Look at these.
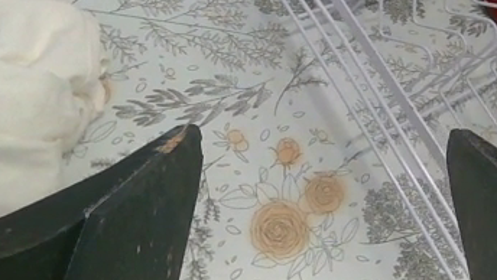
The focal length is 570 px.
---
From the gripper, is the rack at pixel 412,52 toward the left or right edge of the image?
right
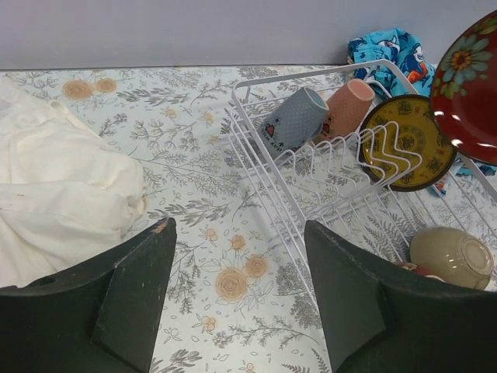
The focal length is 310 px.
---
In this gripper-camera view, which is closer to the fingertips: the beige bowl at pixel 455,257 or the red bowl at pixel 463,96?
red bowl
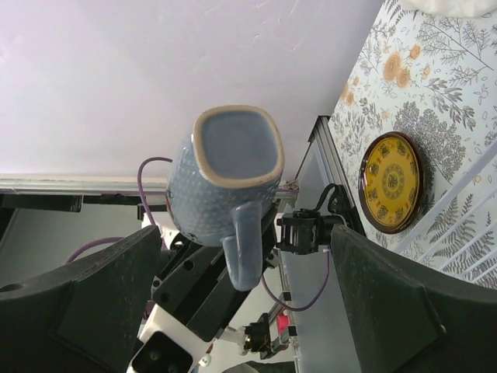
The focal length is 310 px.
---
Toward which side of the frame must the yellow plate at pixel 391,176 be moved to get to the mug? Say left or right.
left
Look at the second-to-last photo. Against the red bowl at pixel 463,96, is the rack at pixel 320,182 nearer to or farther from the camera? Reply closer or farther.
farther
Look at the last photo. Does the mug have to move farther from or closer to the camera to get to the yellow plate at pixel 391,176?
farther
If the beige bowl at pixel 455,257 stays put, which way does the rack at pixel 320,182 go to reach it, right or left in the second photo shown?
right
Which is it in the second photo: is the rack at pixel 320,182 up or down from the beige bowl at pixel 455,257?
up
